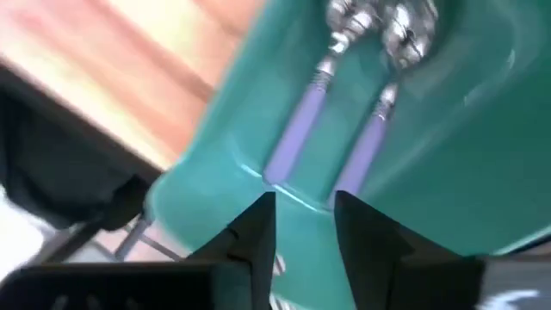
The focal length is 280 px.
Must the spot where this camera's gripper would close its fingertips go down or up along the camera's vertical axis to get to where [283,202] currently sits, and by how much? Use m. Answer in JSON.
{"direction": "down", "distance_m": 0.020}

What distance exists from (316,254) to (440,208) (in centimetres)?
9.8

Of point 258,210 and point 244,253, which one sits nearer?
point 244,253

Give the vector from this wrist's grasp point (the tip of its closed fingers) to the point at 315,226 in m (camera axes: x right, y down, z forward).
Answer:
(0.019, 0.041, 0.125)

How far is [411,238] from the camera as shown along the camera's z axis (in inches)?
2.64

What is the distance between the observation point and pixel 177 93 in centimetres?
20.0

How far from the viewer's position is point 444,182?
169mm

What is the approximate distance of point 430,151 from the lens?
0.610 ft

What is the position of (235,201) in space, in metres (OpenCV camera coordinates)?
(-0.034, 0.034, 0.209)

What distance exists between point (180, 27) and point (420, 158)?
18.0 cm

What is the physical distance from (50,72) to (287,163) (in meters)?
0.19

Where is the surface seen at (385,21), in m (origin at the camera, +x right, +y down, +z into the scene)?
(0.057, -0.073, 0.151)

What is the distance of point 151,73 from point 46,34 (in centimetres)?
7.6

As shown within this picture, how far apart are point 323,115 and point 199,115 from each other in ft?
0.30

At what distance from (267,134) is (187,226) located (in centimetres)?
8.3

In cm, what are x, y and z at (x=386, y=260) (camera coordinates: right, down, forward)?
(2.4, 2.4, 6.3)

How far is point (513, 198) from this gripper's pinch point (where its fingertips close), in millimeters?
101

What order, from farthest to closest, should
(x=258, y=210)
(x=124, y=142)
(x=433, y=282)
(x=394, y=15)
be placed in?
(x=124, y=142) > (x=394, y=15) > (x=258, y=210) > (x=433, y=282)

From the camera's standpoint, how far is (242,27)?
16.8cm

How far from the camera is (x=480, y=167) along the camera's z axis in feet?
0.50

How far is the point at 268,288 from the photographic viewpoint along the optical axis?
83 millimetres

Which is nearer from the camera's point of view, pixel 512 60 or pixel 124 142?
pixel 512 60

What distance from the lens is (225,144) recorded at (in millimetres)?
206

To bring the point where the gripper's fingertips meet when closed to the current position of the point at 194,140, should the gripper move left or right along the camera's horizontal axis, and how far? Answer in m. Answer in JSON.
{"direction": "left", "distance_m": 0.062}

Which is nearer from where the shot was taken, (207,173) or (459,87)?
(459,87)

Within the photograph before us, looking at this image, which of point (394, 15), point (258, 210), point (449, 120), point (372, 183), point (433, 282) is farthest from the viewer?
point (372, 183)

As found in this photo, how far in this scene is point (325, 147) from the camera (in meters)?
0.20
